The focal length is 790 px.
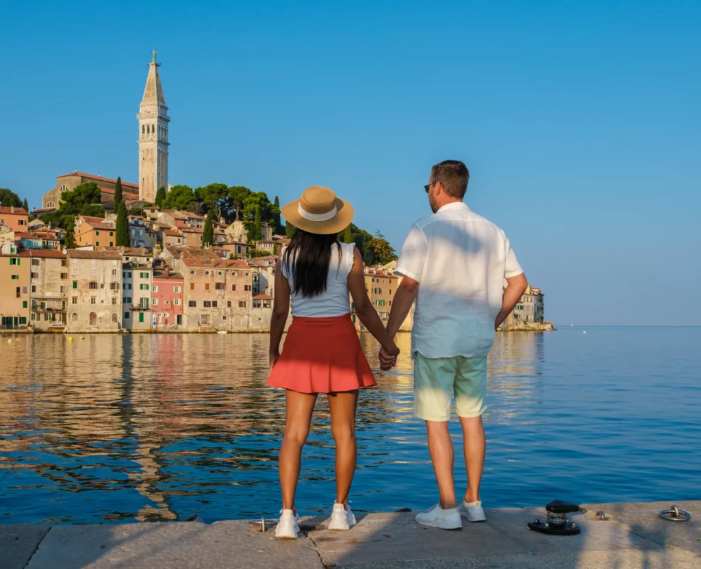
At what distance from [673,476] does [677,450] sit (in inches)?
103

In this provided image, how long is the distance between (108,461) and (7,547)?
7.89m

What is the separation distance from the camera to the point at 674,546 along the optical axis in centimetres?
416

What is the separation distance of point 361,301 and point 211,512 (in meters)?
4.84

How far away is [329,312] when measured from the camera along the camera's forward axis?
4.82 m

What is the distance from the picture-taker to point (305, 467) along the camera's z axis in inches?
444

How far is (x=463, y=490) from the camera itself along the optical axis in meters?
10.0

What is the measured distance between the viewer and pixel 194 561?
12.6ft

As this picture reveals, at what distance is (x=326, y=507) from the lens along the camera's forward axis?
896 centimetres

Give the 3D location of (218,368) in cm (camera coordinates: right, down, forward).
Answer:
(-570, 363, 3409)

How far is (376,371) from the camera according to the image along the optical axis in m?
35.1

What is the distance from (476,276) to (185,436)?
33.7 ft

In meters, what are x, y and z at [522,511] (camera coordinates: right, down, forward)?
(1.08, 1.42, 4.95)

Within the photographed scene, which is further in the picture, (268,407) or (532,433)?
(268,407)

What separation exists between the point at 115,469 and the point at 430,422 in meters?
7.33

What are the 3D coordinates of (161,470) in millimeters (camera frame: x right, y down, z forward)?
(-2580, 2547, 10828)

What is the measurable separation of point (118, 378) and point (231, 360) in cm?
1273

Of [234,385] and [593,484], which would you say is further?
[234,385]

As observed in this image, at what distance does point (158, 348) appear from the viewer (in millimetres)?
53844

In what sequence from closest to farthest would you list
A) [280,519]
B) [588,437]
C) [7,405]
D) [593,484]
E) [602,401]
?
[280,519]
[593,484]
[588,437]
[7,405]
[602,401]

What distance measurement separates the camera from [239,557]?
396cm

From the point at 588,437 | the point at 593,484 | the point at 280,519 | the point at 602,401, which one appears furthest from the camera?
the point at 602,401

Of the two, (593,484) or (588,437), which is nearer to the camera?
(593,484)
